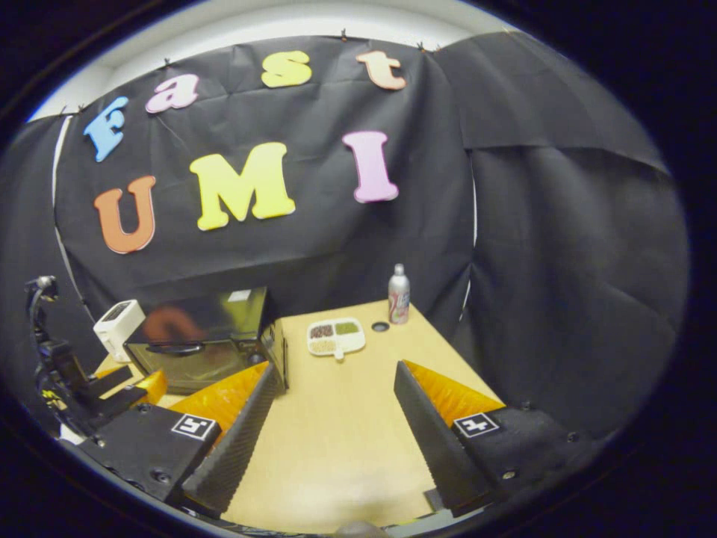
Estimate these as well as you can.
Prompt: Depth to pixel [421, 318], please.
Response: Close to 0.710 metres.

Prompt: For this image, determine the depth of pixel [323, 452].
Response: That's 0.296 metres.

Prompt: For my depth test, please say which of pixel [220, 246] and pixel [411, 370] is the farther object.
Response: Pixel [220, 246] is further away.

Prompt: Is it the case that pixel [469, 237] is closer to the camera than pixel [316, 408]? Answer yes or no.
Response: no

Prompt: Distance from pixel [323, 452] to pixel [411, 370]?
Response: Just about 0.353 metres.

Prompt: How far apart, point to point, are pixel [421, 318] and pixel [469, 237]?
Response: Roughly 0.496 metres.

